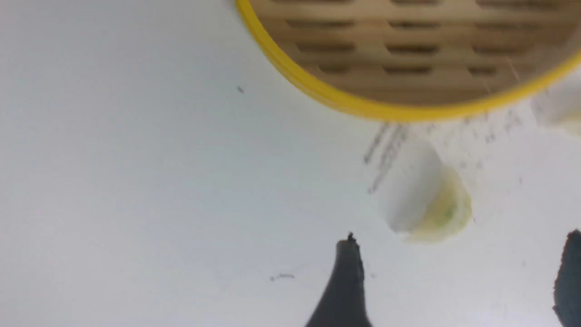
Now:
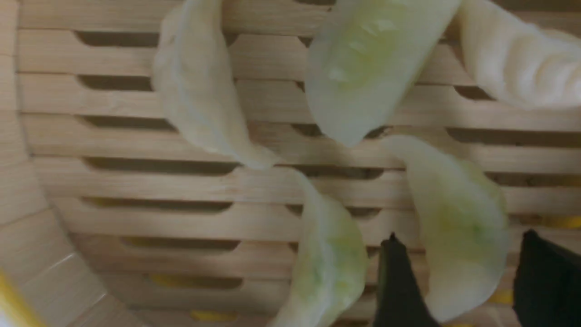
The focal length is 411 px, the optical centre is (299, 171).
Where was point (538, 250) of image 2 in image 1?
on the gripper
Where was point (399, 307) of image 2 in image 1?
on the gripper
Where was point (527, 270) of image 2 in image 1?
on the gripper
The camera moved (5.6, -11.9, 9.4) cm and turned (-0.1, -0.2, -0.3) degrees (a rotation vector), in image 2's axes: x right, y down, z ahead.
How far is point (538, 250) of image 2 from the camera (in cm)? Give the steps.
Same point in image 1: it moves with the camera, so can't triangulate
Depth ≈ 10.0 cm
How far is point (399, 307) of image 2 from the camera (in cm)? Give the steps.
Same point in image 1: it moves with the camera, so can't triangulate
Depth ≈ 8.3 cm
